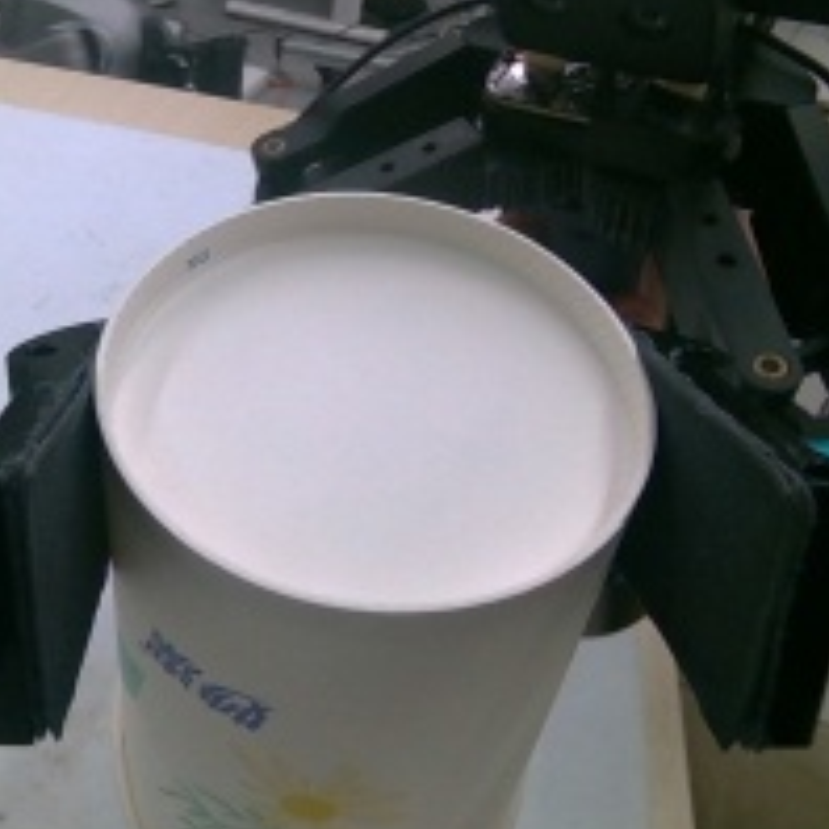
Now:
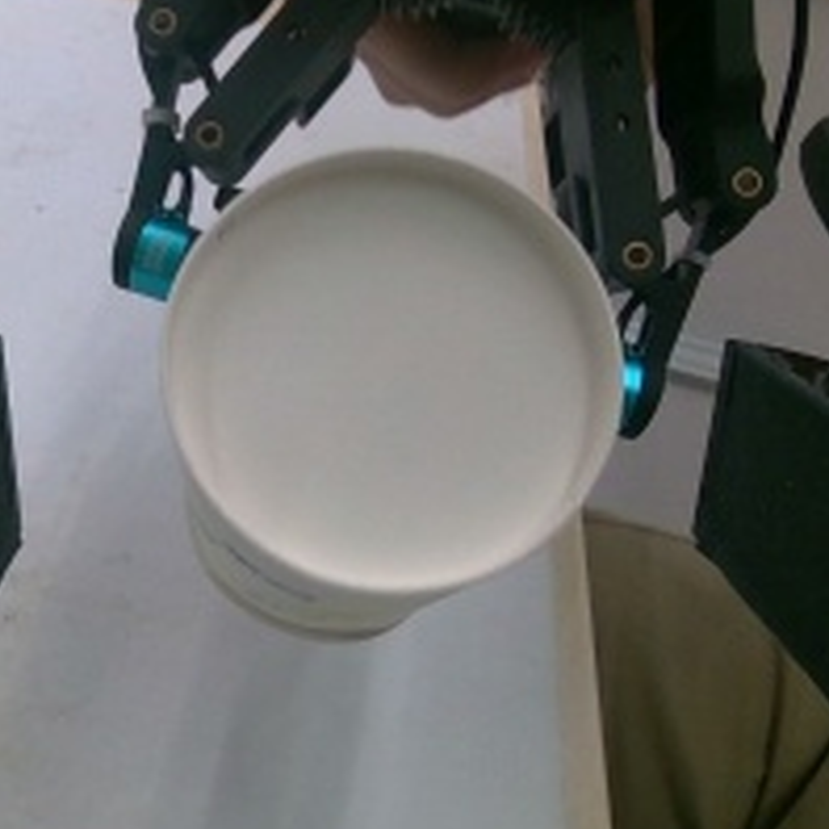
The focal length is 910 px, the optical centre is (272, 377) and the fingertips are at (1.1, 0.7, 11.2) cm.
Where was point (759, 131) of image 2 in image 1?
out of view
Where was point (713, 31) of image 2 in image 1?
[818, 196]
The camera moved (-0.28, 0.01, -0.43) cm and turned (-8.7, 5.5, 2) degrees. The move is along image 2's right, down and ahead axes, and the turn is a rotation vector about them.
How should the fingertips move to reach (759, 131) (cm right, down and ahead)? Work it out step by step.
Match in image 1: out of view, so can't triangulate
Estimated depth ≈ 15.6 cm
Right of the camera = (x - centre x) × depth / focal length = (759 - 272) × 15.6 / 910 = 8.3 cm
Down from the camera = (y - centre y) × depth / focal length = (131 - 377) × 15.6 / 910 = -4.2 cm
From the fingertips = (right, down, depth) - fingertips = (8.3, -4.2, 15.6) - (1.1, 0.7, 11.2) = (7.2, -4.9, 4.4) cm
Between the fingers? no
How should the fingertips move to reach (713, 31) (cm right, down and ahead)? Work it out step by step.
Match in image 1: (818, 196)
Lens distortion: too large to triangulate
Estimated depth ≈ 15.4 cm
Right of the camera = (x - centre x) × depth / focal length = (713 - 272) × 15.4 / 910 = 7.5 cm
Down from the camera = (y - centre y) × depth / focal length = (31 - 377) × 15.4 / 910 = -5.9 cm
From the fingertips = (right, down, depth) - fingertips = (7.5, -5.9, 15.4) - (1.1, 0.7, 11.2) = (6.4, -6.6, 4.2) cm
Between the fingers? no
